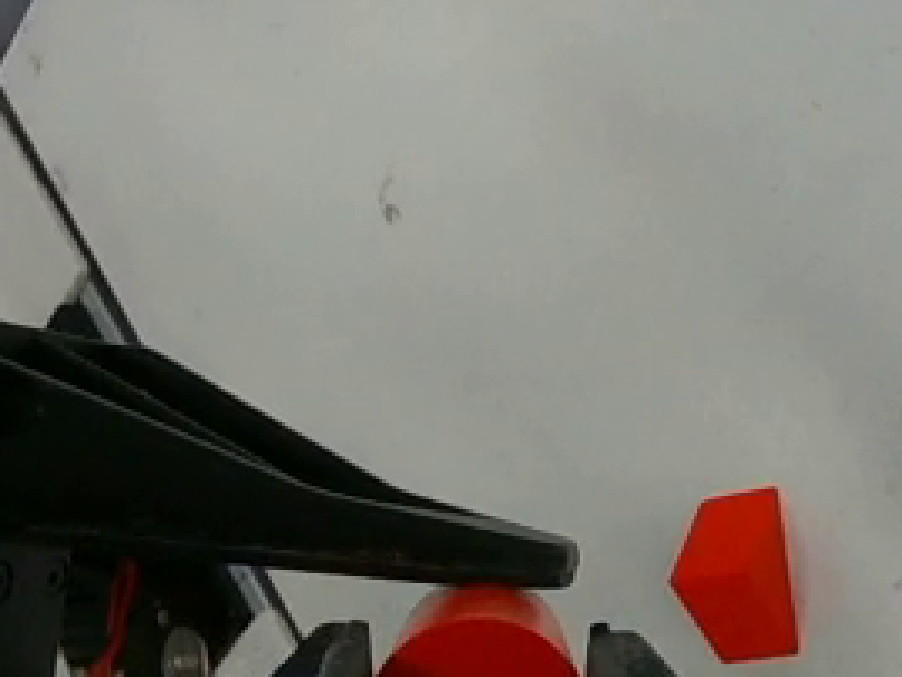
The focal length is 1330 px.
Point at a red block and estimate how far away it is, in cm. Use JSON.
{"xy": [732, 578], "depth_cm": 36.1}
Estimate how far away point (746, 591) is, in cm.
36.2
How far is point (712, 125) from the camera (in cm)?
39.7
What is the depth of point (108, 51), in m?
0.62
